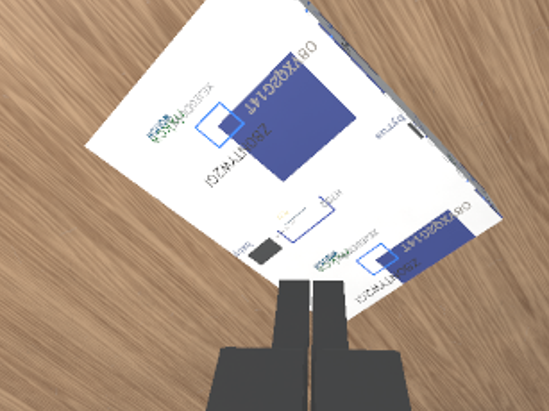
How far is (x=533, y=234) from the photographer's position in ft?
0.915

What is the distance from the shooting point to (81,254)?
0.329 meters

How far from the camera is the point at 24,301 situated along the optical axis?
36.3cm

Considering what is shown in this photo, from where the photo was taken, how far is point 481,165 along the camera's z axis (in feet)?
0.830

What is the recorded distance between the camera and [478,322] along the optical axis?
1.089ft

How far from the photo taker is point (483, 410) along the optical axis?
395 mm

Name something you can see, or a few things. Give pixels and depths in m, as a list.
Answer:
- book [292,145]: 0.222 m

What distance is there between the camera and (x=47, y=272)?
1.124 feet

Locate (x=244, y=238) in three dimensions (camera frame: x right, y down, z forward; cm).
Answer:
(-1.7, 1.9, 26.2)

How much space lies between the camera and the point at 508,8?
199 millimetres
